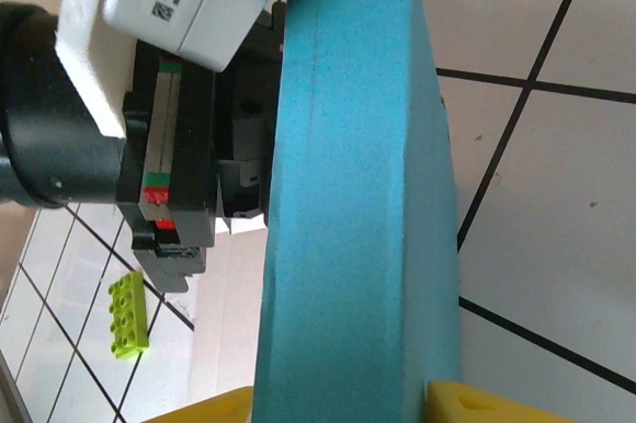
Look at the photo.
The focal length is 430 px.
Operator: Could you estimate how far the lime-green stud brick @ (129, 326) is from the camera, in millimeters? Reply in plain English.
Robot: Seen from the camera, the lime-green stud brick @ (129, 326) lies at a depth of 333 mm.
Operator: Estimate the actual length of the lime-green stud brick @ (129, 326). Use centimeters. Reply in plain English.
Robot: The span of the lime-green stud brick @ (129, 326) along its longest direction is 6.3 cm.
